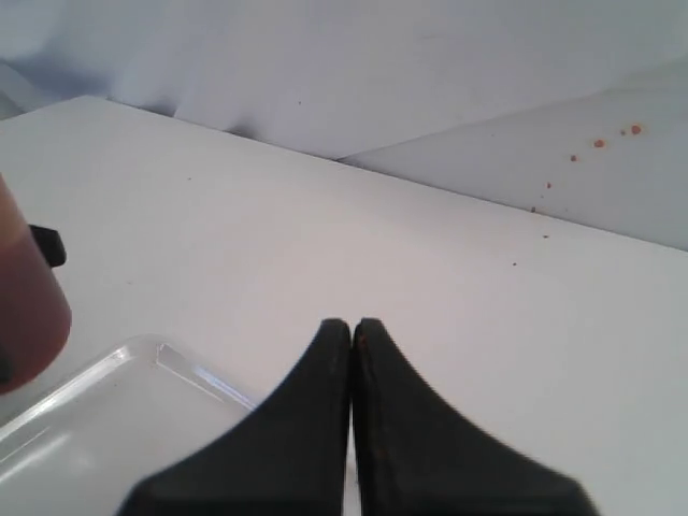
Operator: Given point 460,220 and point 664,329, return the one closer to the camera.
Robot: point 664,329
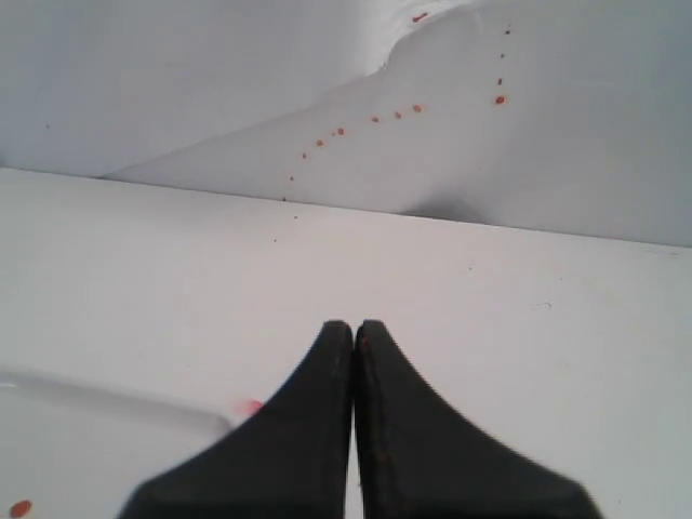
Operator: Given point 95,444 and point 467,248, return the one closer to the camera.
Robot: point 95,444
